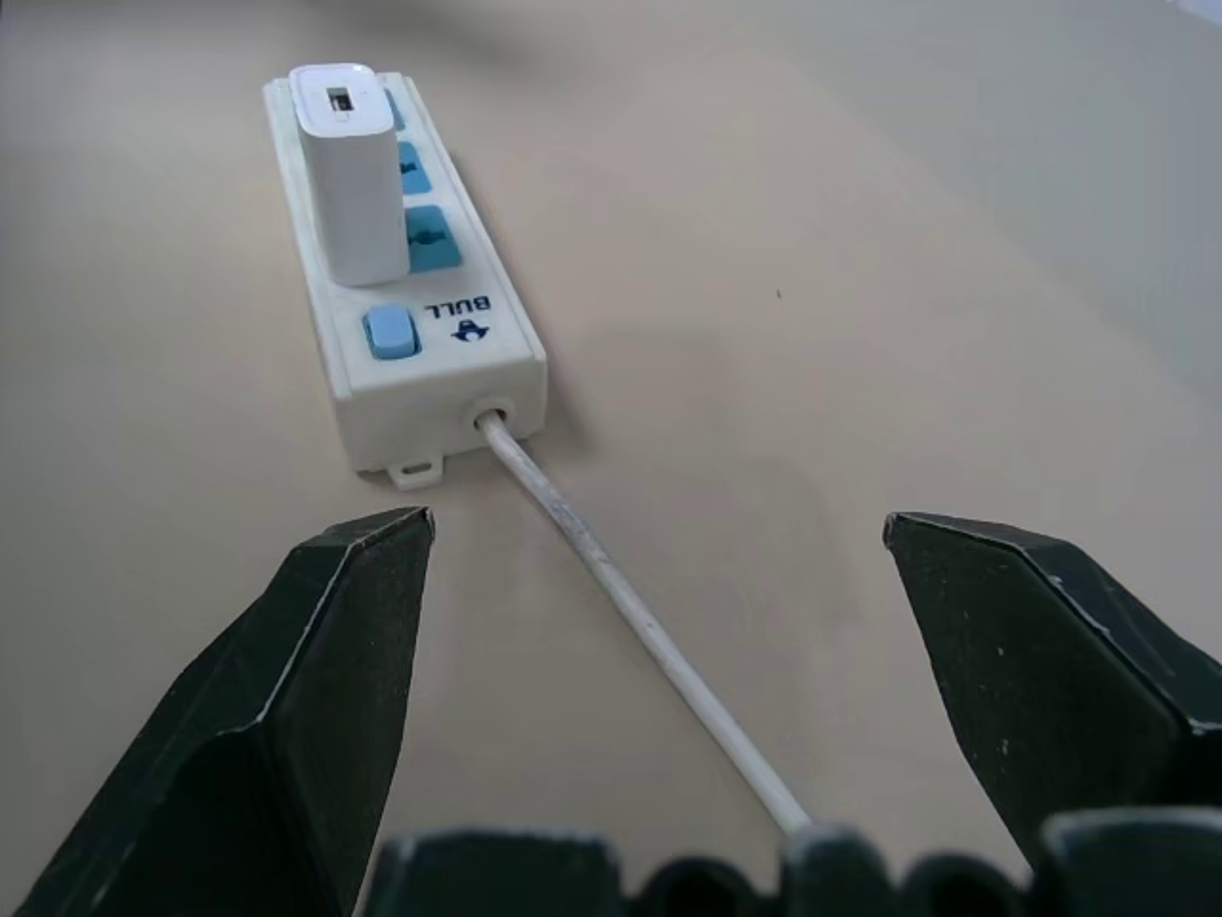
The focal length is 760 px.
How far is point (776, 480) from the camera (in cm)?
21.7
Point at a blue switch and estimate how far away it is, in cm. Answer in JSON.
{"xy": [388, 331], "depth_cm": 18.6}
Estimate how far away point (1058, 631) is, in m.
0.068
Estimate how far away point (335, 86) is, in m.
0.185
